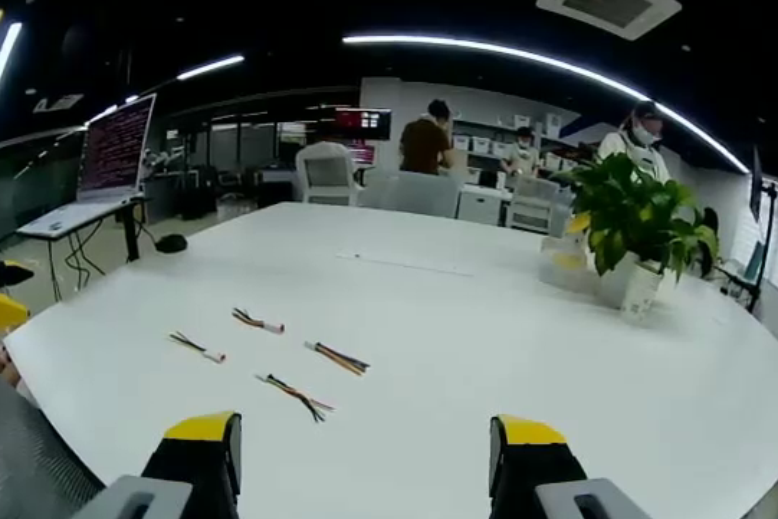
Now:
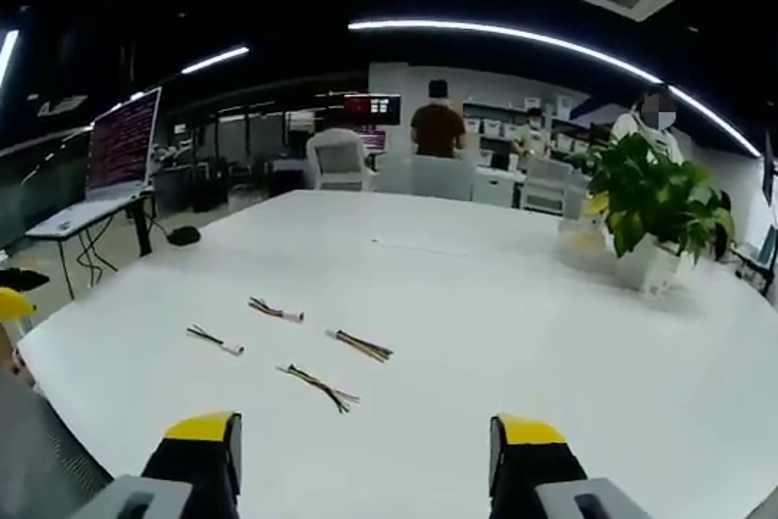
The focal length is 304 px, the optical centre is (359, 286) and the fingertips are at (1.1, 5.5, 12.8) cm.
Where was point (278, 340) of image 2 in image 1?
[258, 349]
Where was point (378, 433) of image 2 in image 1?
[354, 442]
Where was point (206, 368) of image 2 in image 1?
[187, 375]
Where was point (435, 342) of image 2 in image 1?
[412, 357]
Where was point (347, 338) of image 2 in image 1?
[325, 350]
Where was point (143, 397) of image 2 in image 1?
[127, 400]
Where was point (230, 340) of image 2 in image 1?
[212, 347]
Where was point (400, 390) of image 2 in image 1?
[379, 401]
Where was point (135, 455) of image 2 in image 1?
[120, 461]
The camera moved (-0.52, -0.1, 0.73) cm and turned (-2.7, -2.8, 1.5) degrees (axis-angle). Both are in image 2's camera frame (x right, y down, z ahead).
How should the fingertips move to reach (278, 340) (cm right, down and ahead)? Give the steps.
In image 1: (258, 349)
Lens distortion: small
Corrected for the turn = (258, 349) rotated by (2.7, 2.8, -1.5) degrees = (276, 336)
Disparity in y = 336 - 340 = -4 px, too small to triangulate
Depth ≈ 33.8 cm
Right of the camera ≈ -9.4 cm
Down from the camera ≈ 6.2 cm
Offset = (right, down, depth) - fingertips = (-9.4, 6.2, 33.8) - (1.1, 5.5, 12.8) = (-10.5, 0.7, 21.0) cm
If I closed now, would that point be between the fingertips? no
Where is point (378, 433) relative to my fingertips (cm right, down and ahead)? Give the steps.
In image 1: (354, 442)
Lens distortion: small
Corrected for the turn = (354, 442) rotated by (2.7, 2.8, -1.5) degrees = (373, 424)
Disparity in y = 424 - 433 = -9 px, too small to triangulate
Depth ≈ 22.7 cm
Right of the camera ≈ 1.6 cm
Down from the camera ≈ 12.0 cm
Offset = (right, down, depth) - fingertips = (1.6, 12.0, 22.7) - (1.1, 5.5, 12.8) = (0.5, 6.5, 9.9) cm
If I closed now, would that point be between the fingertips? no
